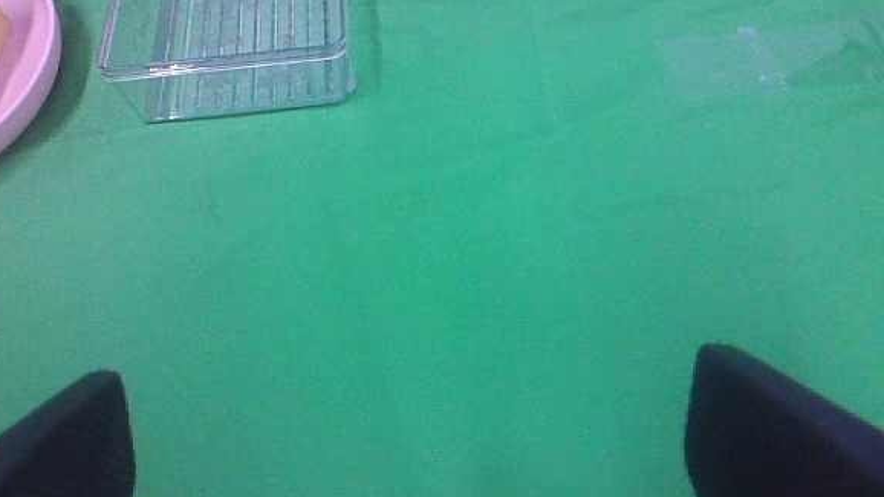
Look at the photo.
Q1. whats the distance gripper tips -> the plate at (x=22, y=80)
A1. About 41.7 centimeters.

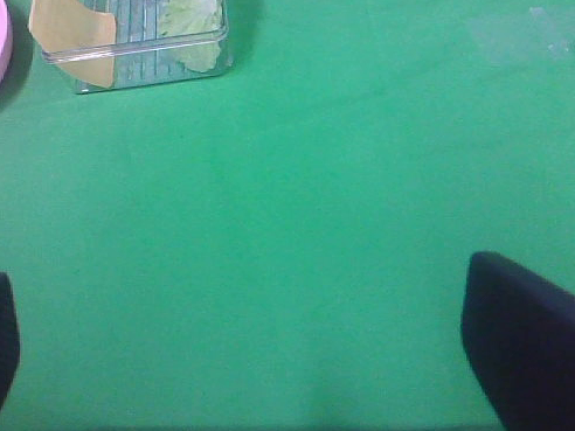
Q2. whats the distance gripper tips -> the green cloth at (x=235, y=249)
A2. About 23.8 centimeters.

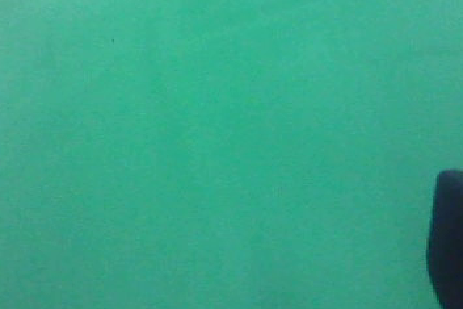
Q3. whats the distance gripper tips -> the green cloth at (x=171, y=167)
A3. About 23.8 centimeters.

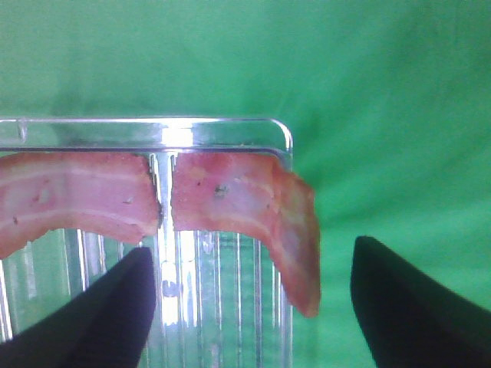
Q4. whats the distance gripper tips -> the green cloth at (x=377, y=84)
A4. About 12.1 centimeters.

